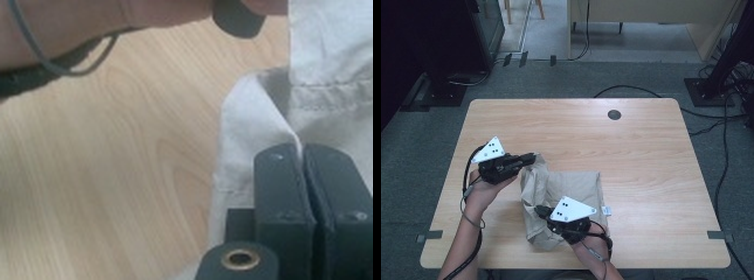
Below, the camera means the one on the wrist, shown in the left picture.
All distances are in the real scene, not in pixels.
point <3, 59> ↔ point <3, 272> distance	0.098 metres
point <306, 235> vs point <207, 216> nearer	Point <306, 235>
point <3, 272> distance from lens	0.233 metres
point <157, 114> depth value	0.316 metres
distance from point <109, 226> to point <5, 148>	0.095 metres
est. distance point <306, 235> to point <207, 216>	0.173 metres
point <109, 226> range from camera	0.247 metres
